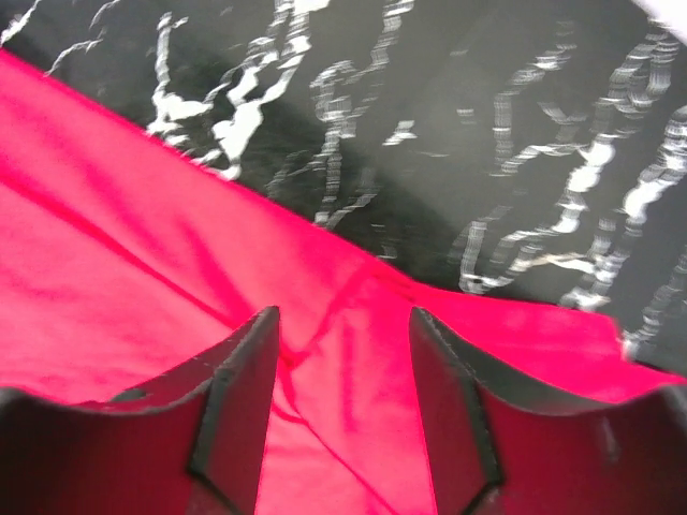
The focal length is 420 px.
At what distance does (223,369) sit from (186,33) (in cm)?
19.6

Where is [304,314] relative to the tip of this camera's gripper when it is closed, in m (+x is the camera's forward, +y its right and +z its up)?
(0.072, -0.021, -0.008)

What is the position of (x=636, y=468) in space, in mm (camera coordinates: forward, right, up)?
(39, 27, -19)

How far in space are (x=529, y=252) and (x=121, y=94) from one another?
23.1 centimetres

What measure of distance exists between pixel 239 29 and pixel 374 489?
0.250m

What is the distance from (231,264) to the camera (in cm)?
21.8

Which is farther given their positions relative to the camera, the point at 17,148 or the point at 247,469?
the point at 17,148

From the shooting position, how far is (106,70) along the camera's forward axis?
0.215 m

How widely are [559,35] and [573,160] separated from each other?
66 mm

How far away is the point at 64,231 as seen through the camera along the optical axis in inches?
8.47

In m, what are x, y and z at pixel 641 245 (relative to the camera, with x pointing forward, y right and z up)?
(0.229, 0.161, 0.009)

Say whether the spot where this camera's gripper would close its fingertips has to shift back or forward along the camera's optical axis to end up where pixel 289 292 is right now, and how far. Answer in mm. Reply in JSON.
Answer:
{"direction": "forward", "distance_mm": 72}

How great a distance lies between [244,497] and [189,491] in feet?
0.125

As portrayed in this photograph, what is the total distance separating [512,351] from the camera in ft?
0.720

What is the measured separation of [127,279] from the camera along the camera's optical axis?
0.217 meters

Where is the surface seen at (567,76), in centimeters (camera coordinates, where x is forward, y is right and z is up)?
(22.2, 11.7, 9.9)

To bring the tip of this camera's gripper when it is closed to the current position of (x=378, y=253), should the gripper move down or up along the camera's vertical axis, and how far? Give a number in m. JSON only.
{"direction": "up", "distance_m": 0.024}

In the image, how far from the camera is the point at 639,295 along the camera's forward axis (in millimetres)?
230

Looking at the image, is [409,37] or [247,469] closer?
[247,469]

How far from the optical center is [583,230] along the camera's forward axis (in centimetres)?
22.7

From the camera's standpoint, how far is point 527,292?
0.750 feet

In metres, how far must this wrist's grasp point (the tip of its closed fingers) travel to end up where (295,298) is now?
0.076

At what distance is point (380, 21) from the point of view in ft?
0.713

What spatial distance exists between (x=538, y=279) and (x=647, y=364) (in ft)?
0.264

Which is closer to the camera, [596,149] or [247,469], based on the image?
[247,469]
